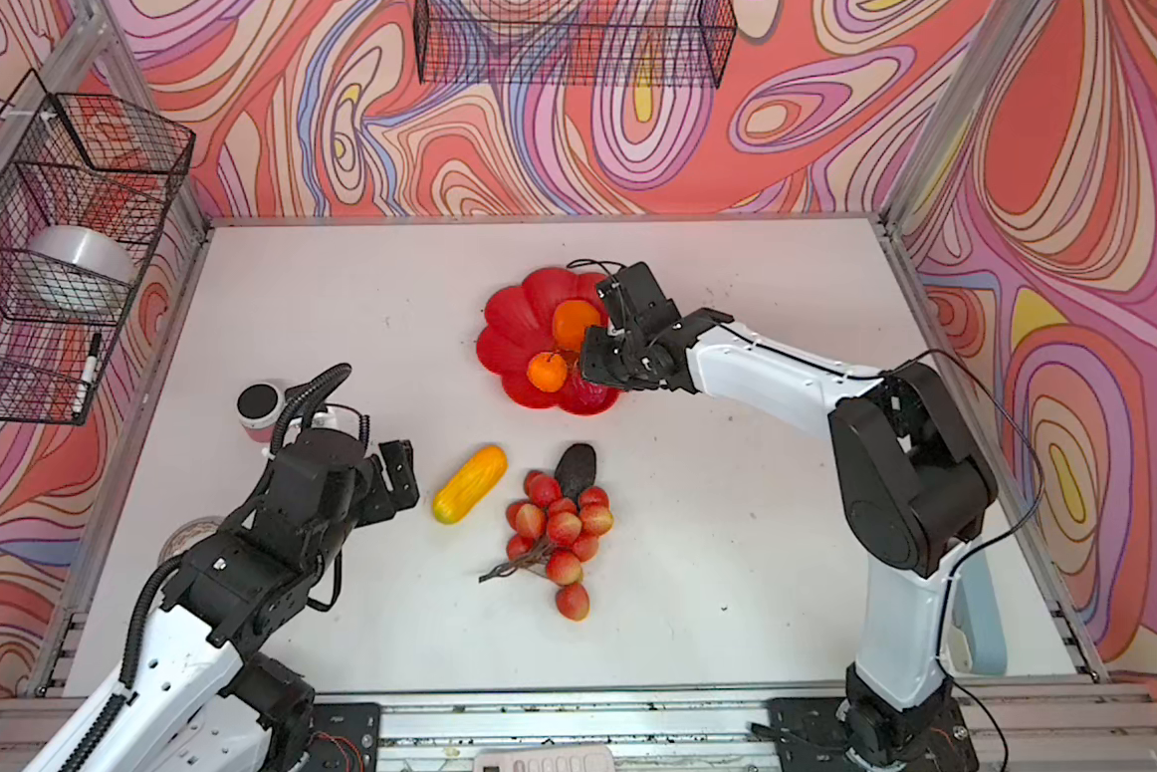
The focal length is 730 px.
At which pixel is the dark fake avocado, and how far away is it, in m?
(575, 466), 0.909 m
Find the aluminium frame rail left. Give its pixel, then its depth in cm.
(86, 54), 89.8 cm
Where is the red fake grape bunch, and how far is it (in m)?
(550, 532), 0.809 m
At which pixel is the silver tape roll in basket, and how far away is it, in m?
(70, 270), 0.712 m
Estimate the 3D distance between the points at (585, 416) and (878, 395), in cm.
44.3
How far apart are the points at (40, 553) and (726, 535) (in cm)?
80.1
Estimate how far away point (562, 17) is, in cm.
101.5
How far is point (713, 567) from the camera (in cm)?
87.1
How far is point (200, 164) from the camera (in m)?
1.190
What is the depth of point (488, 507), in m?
0.912
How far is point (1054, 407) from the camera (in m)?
0.910
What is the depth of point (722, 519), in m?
0.905
